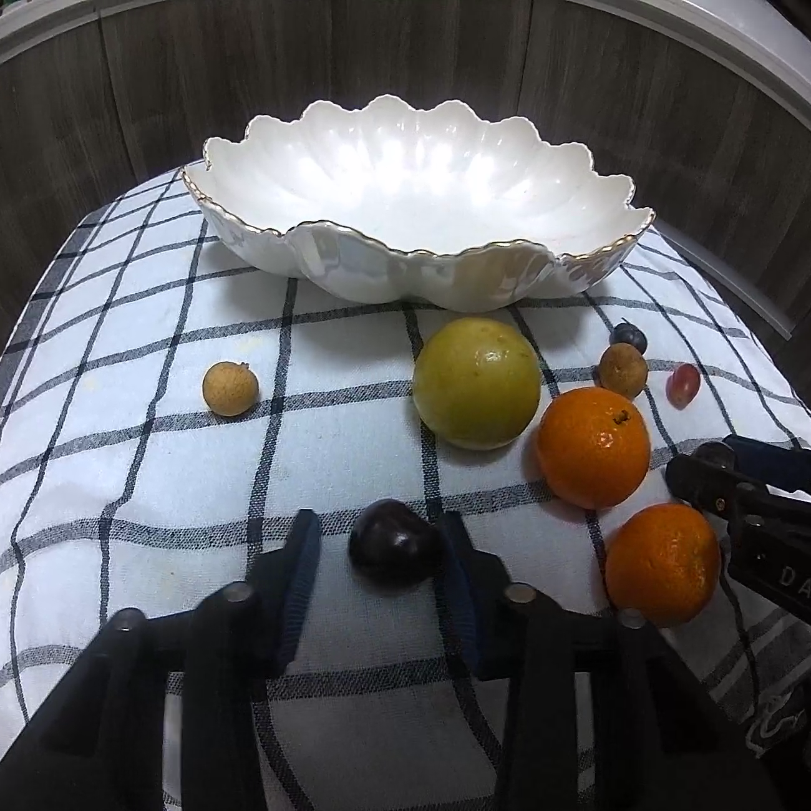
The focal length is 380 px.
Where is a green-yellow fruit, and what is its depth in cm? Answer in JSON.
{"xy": [477, 381], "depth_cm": 11.9}
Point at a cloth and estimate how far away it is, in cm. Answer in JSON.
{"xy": [106, 494], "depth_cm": 12.8}
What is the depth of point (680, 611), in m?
0.081
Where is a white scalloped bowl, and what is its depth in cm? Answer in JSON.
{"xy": [387, 201], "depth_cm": 25.0}
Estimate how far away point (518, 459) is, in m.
0.143
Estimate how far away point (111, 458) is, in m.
0.138
